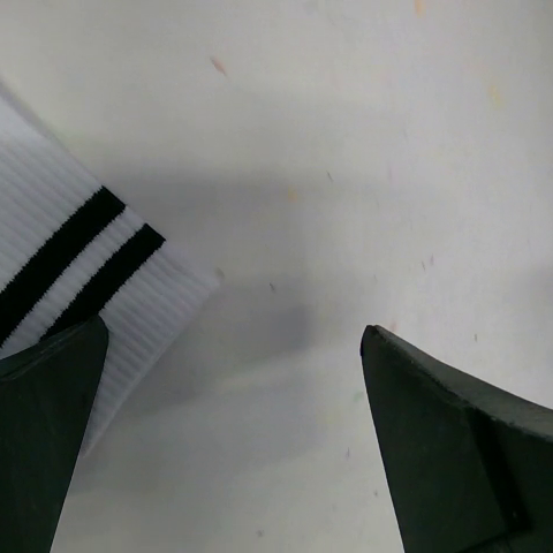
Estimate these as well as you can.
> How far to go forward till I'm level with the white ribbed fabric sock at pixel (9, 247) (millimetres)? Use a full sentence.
Along the tool axis, the white ribbed fabric sock at pixel (9, 247) sits beyond the tool tip by 13 millimetres.
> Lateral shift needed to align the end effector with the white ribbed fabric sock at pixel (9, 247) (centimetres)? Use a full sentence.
Measured left/right from the fingertips, the white ribbed fabric sock at pixel (9, 247) sits 6.8 centimetres left.
